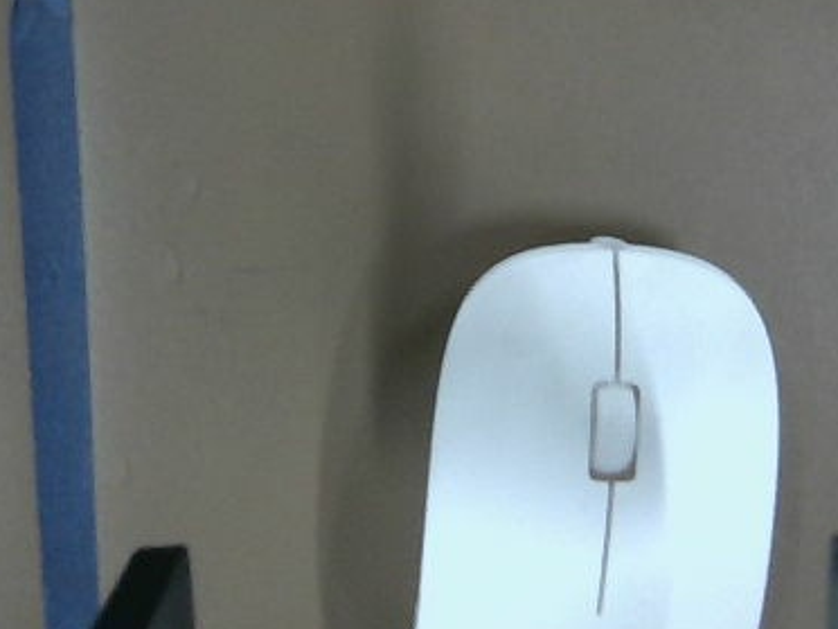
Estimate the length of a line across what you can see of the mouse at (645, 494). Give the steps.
Actual size ≈ 5.6 cm
Endpoints: (428, 474), (773, 506)
Apparent size = √((773 - 428)² + (506 - 474)²) = 346 px
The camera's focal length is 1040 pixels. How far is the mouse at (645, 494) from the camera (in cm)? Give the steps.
Distance = focal length · actual size / apparent size = 1040 · 5.6 / 346 = 16.8 cm
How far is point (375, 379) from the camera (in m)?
0.181
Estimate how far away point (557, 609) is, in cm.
16.7
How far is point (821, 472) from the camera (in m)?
0.190
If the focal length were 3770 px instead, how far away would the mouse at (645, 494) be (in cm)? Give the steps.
Distance = focal length · actual size / apparent size = 3770 · 5.6 / 346 = 61.0 cm
